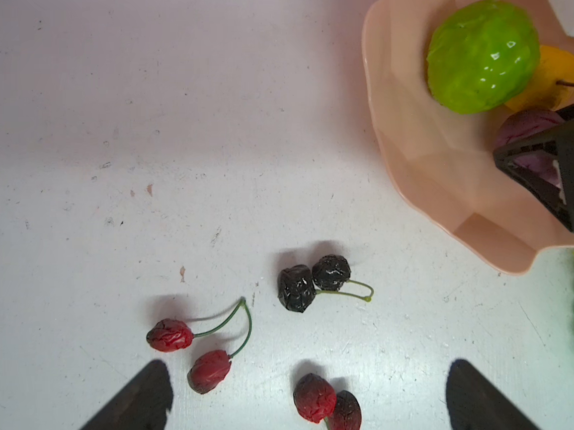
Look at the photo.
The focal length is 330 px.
Which way should a virtual pan shift the view, left or right, so that the bumpy green ball drifts toward the centre?
Right
Which half of the photo, right or left, would you crop off to keep the bumpy green ball?
Left
